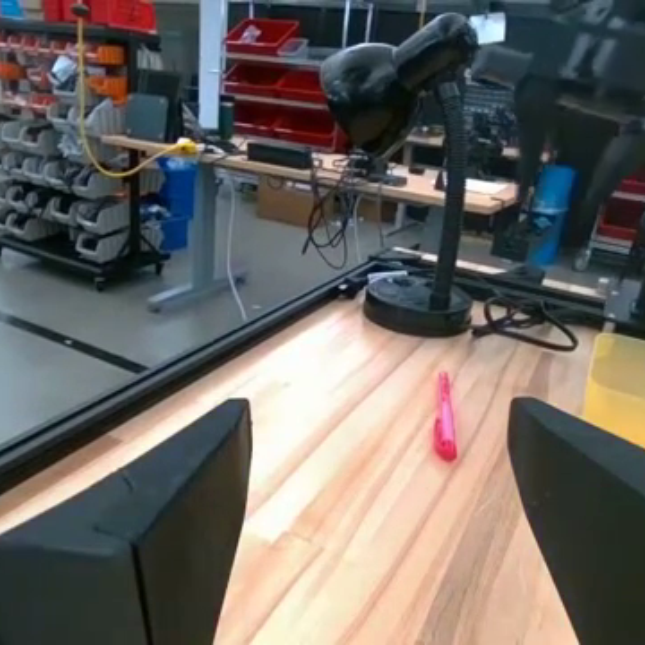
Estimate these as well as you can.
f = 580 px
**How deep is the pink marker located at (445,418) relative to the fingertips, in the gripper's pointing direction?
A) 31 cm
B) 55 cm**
A

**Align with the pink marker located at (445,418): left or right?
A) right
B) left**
A

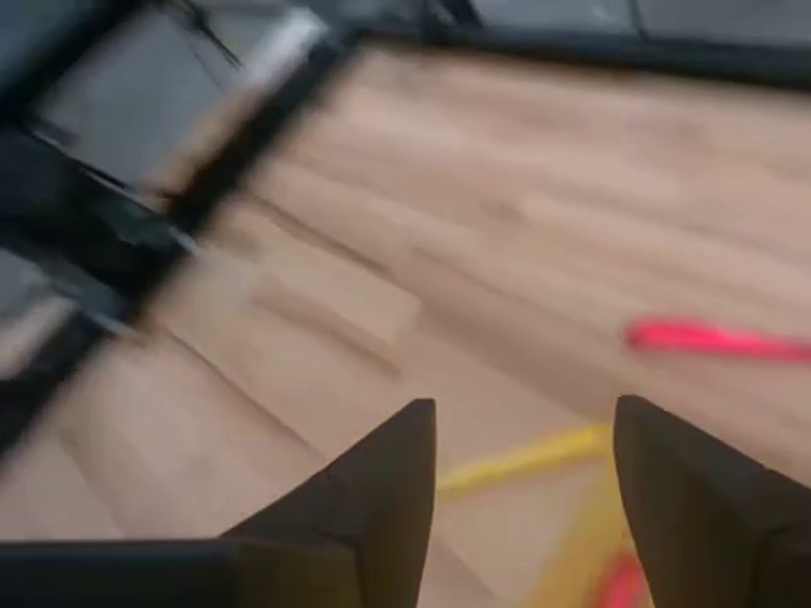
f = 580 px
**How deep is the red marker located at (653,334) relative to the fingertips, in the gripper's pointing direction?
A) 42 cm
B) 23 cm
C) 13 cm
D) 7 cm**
B

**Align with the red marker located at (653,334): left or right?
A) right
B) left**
A

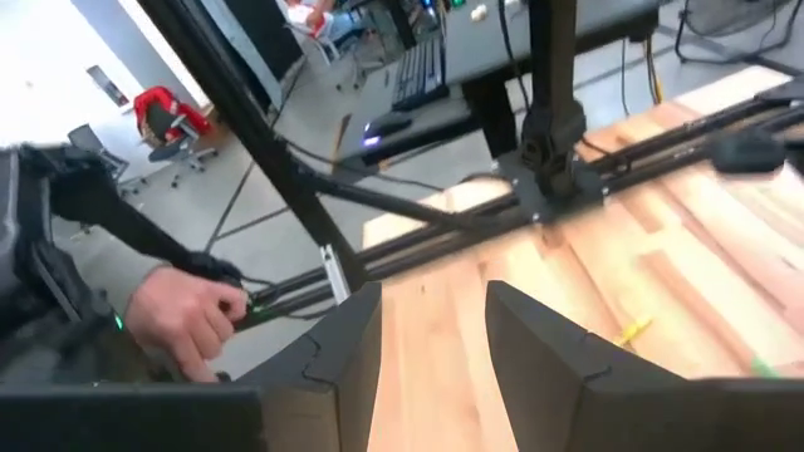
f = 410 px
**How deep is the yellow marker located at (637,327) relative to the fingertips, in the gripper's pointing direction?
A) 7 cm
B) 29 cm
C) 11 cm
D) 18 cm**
B

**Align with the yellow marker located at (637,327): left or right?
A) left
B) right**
B

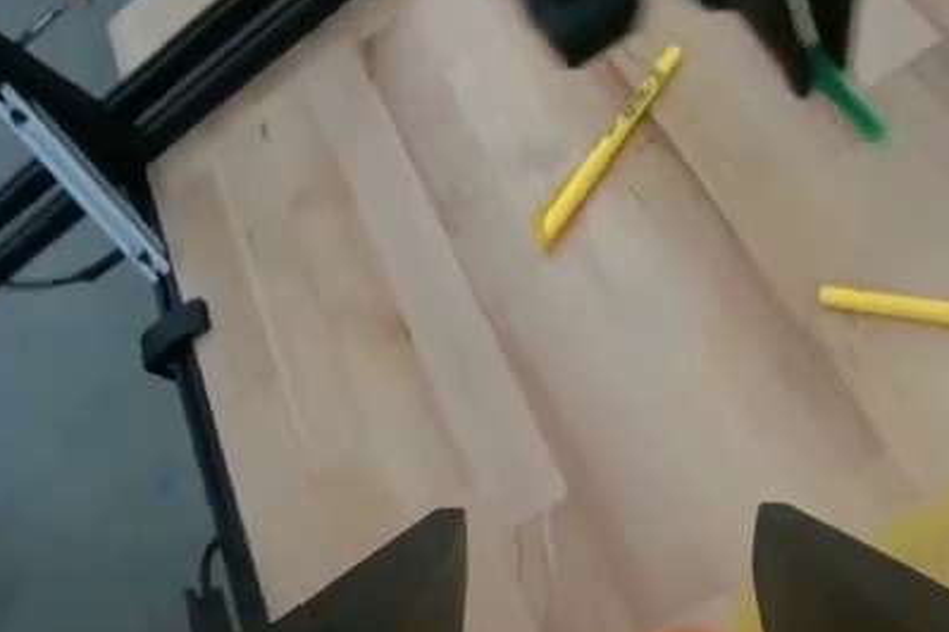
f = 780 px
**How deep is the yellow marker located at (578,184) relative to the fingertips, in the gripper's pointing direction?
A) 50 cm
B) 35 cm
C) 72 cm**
B

